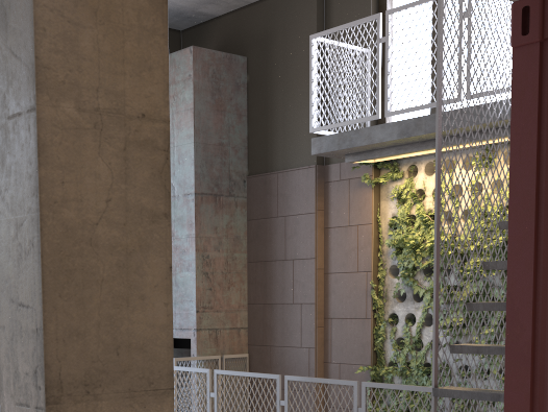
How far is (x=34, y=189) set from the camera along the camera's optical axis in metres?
2.98

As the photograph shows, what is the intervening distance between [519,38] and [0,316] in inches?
128

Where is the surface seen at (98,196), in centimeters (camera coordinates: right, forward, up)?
(-59, 311, 3)

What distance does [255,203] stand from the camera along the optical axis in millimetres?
11178

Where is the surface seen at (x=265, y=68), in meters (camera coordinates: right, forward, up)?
(-0.12, 11.23, 1.56)

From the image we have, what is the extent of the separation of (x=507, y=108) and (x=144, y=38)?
437 cm

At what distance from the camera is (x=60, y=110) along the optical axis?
3.05 metres

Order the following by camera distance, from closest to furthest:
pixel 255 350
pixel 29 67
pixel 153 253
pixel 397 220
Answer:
pixel 29 67
pixel 153 253
pixel 397 220
pixel 255 350

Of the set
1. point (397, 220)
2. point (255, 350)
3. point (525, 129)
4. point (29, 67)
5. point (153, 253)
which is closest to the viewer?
point (29, 67)

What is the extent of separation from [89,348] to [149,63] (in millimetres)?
1009

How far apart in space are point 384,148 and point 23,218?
6.41 meters

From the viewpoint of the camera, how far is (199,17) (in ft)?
39.2

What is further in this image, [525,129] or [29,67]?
[525,129]

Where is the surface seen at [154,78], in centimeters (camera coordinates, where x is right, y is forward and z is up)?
(-42, 331, 43)

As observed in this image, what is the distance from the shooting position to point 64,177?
119 inches

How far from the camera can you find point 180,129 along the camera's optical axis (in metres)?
11.0

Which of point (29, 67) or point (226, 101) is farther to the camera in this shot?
point (226, 101)

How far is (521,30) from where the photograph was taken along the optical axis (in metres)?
5.16

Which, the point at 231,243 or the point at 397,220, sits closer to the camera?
the point at 397,220

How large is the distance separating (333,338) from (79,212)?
7.45m

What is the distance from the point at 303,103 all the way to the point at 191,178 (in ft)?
4.97

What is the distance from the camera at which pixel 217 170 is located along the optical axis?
1103 centimetres

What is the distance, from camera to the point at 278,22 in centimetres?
1110
